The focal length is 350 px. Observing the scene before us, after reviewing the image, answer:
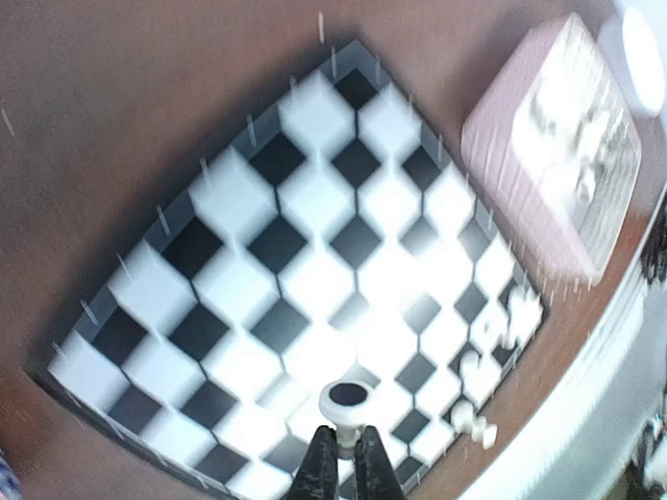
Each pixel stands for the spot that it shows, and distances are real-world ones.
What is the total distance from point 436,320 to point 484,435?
163 millimetres

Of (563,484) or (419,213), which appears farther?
(563,484)

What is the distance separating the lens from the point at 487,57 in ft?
0.767

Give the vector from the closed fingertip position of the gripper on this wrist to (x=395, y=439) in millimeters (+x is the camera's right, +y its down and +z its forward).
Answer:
(37, 75, 135)

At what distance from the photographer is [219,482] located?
18.4 centimetres

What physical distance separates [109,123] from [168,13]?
0.073 m

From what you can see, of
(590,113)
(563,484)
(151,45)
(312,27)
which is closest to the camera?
(151,45)

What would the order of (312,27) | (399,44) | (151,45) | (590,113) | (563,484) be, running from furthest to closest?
(563,484), (590,113), (399,44), (312,27), (151,45)

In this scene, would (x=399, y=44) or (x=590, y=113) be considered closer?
(x=399, y=44)

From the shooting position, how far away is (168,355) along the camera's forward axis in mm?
165

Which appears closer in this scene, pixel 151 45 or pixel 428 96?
pixel 151 45

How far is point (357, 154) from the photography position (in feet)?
0.619

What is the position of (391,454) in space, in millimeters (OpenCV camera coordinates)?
(35, 142, 229)

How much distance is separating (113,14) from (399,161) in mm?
196

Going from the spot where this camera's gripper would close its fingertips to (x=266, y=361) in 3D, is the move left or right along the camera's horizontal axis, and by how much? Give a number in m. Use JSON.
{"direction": "left", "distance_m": 0.043}

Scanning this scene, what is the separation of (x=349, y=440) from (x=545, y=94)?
0.321 m

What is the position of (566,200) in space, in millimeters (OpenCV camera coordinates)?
(212, -57, 284)

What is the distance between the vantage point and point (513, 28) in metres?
0.242

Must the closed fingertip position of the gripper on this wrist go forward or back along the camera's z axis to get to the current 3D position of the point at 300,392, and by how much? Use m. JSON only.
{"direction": "forward", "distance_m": 0.102}

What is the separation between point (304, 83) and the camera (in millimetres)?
172

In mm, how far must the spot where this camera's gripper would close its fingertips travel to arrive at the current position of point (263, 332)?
100

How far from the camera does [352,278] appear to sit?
0.197 meters

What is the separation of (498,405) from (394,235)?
21.1 centimetres

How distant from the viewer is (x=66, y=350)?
5.61 inches

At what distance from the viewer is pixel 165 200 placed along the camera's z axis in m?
0.154

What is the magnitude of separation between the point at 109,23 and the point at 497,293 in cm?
31.4

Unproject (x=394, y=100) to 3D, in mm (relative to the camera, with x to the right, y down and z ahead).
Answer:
(31, -95, 193)
